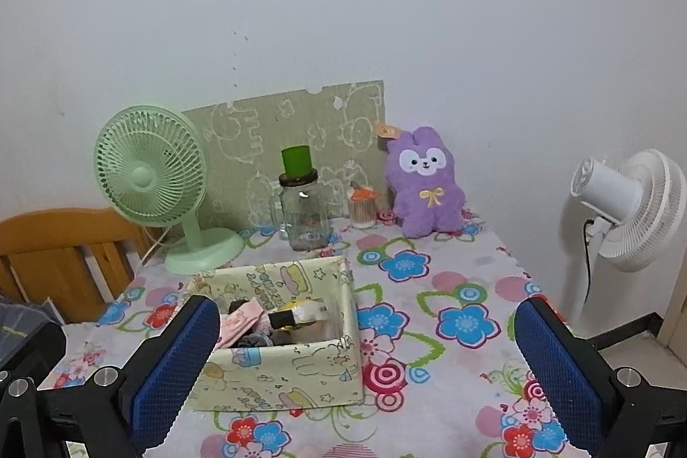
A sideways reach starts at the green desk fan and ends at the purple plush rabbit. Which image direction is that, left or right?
right
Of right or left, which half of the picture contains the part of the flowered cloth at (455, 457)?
right
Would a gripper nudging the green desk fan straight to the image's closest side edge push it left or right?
left
